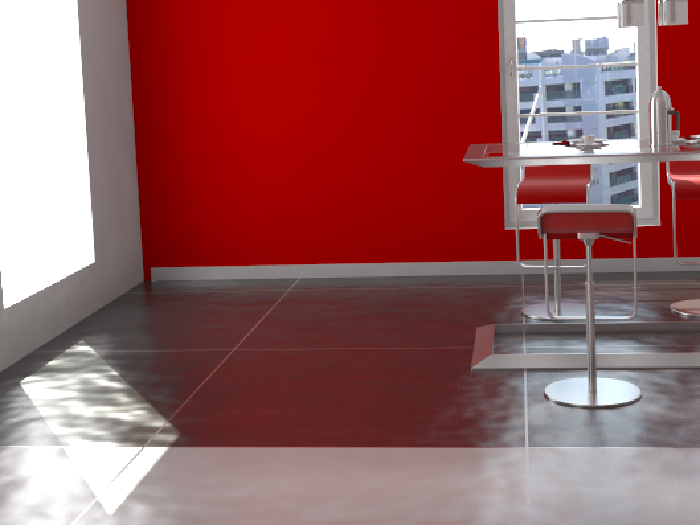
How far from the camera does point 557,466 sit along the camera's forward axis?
4.30 metres

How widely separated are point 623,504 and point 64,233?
14.3 ft

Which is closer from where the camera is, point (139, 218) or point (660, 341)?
point (660, 341)

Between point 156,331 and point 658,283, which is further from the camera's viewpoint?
point 658,283

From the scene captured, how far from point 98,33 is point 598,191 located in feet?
11.2

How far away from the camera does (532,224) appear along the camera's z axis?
7866mm

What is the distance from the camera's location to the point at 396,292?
739 centimetres

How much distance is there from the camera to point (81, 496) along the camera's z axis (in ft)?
13.9

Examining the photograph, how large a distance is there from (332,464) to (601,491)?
3.25 feet

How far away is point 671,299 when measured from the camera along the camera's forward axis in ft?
22.5

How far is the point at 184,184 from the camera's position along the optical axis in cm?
802

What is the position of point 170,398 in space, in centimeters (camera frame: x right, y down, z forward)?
(-81, 61, 536)

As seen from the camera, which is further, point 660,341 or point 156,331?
point 156,331

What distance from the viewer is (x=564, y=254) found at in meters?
7.74

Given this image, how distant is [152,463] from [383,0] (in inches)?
160

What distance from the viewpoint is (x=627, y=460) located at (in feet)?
14.2

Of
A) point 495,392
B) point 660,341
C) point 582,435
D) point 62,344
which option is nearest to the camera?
point 582,435

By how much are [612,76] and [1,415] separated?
4448 millimetres

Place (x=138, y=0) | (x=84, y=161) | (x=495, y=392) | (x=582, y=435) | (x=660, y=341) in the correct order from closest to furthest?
(x=582, y=435), (x=495, y=392), (x=660, y=341), (x=84, y=161), (x=138, y=0)

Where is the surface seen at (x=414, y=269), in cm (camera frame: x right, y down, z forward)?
(43, 4, 788)

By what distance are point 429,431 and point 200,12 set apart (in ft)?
13.4

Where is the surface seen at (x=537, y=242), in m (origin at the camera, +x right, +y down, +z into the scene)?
(1.24, -0.13, 7.76)

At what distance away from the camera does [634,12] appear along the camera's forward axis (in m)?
5.42
